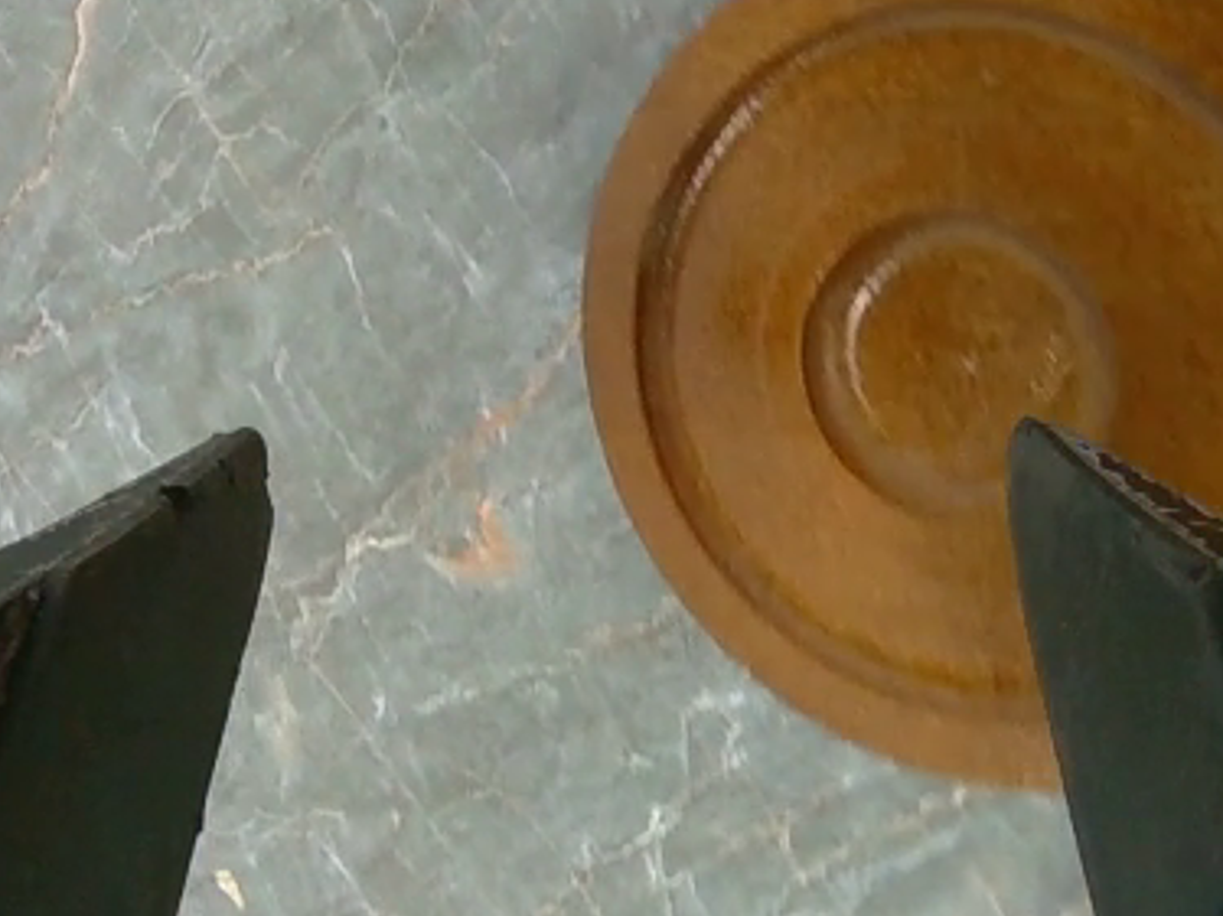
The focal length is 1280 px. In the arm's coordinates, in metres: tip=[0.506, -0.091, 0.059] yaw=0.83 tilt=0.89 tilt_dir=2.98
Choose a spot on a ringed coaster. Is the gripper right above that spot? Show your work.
Ringed coaster: at (976, 174)
Where the gripper would land: (767, 412)
Gap right in the image ≈ 0.028 m
Gap up in the image ≈ 0.033 m
Image right, in the arm's axes = (cos(yaw), sin(yaw)) = (cos(0.83), sin(0.83)) = (0.675, 0.738)
Image up, in the arm's axes = (-sin(yaw), cos(yaw)) = (-0.738, 0.675)
Move = gap right × image right + gap up × image up = 0.028 × (0.675, 0.738) + 0.033 × (-0.738, 0.675) = (-0.005, 0.043) m
Goal = tip + move = (0.506, -0.091) + (-0.005, 0.043) = (0.501, -0.048) m
Length of the move = √((-0.005)² + 0.043²) = 0.043 m
Lined up (within 0.02 m)? 0.043 ≥ 0.02, so no
